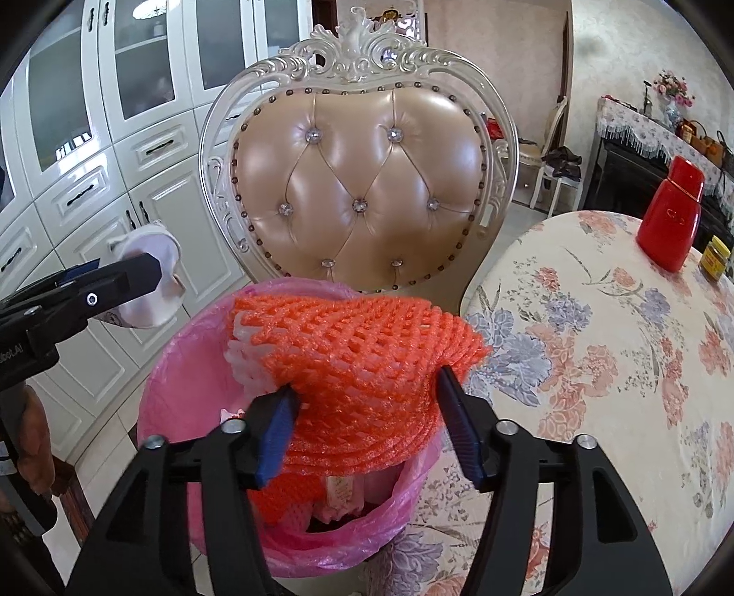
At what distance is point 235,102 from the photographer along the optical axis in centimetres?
34.6

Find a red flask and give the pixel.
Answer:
(672, 216)

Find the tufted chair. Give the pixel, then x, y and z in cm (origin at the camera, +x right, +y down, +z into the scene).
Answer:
[363,174], at (-0.9, -19.6, 40.2)

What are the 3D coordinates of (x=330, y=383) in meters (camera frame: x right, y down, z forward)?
(-0.015, 0.031, 0.107)

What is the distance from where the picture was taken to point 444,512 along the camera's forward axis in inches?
5.96

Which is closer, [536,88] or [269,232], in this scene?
[269,232]

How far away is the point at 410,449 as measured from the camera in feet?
0.420

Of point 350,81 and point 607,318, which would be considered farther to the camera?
point 350,81

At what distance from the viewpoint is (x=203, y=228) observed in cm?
113.0

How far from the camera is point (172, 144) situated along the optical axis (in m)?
0.813

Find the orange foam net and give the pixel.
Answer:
(367, 339)

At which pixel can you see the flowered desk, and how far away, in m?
(597, 344), 0.239 m

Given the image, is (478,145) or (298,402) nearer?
(298,402)

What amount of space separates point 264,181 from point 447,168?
0.298m

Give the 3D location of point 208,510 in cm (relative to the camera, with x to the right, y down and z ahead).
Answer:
(-3.6, 4.6, 4.2)

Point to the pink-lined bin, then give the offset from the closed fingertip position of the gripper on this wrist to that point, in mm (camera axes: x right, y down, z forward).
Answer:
(184, 367), offset (-179, 26, 97)

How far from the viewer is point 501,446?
68mm

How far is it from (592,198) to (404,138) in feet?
7.119

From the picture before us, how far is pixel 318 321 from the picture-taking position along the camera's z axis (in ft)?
0.400

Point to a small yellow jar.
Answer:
[716, 257]

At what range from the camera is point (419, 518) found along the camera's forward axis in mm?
150

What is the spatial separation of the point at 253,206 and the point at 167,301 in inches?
14.45

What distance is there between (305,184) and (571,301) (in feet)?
1.367
